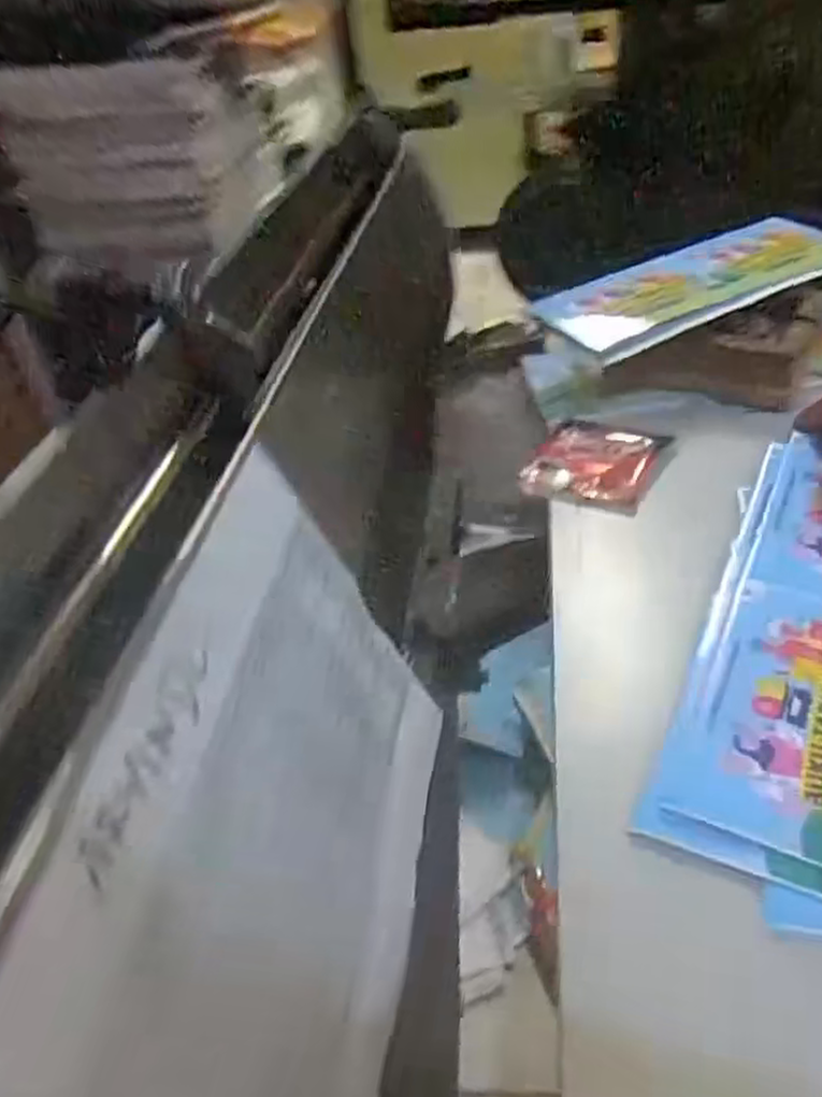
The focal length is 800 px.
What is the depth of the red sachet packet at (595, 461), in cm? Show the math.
Edges: (536, 452), (658, 474)
Actual size ~ 9.0 cm
Size in pixels = sqrt((658 - 536)**2 + (474 - 452)**2) = 124 px
Distance from the camera = focal length * actual size / size in pixels = 800 * 9.0 / 124 = 58.1 cm
